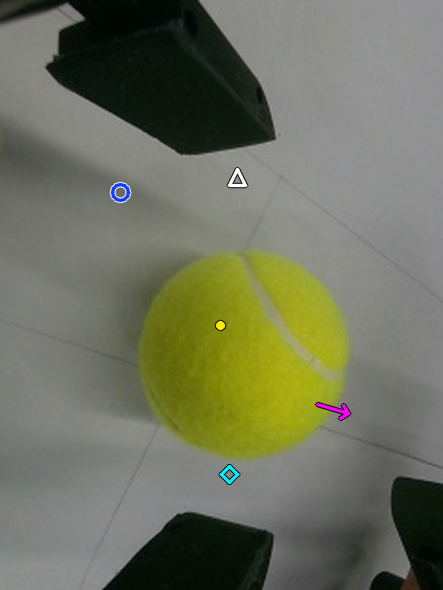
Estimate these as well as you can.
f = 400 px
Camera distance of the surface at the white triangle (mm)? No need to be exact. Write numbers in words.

one hundred fifty-six millimetres

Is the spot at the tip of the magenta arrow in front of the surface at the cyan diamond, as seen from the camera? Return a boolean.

false

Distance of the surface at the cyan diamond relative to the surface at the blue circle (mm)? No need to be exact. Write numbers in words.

one hundred thirty-eight millimetres

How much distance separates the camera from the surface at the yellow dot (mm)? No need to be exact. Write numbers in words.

one hundred six millimetres

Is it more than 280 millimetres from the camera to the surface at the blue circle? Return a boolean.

false

